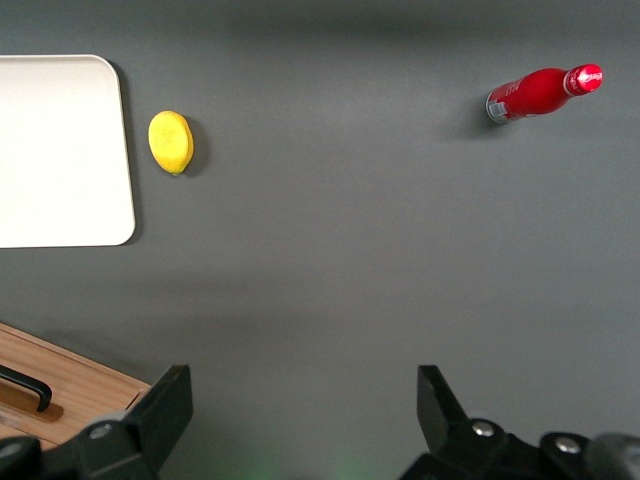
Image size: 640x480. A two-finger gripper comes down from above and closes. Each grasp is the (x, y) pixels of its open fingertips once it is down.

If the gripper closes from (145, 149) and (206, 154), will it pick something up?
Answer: Yes

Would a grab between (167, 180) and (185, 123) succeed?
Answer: No

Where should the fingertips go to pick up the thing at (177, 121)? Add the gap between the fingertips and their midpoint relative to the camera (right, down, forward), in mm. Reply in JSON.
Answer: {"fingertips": [[155, 163], [192, 115]], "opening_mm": 88, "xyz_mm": [-218, -145, 554]}

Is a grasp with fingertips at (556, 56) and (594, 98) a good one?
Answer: Yes

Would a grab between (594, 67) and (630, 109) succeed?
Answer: No

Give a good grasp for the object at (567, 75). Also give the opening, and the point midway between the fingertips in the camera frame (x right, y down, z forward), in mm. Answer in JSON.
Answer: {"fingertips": [[561, 60], [567, 111]], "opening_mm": 55, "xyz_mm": [266, -172, 424]}

